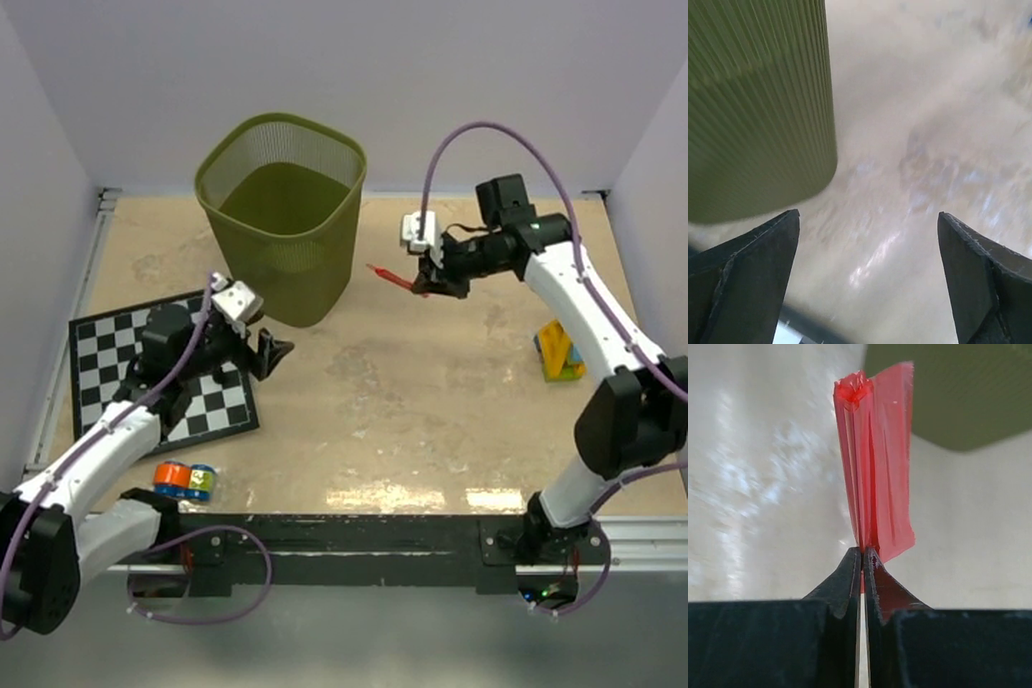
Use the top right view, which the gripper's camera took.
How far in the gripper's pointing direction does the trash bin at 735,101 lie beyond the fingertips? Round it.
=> 6 centimetres.
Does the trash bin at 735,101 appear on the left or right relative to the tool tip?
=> Left.
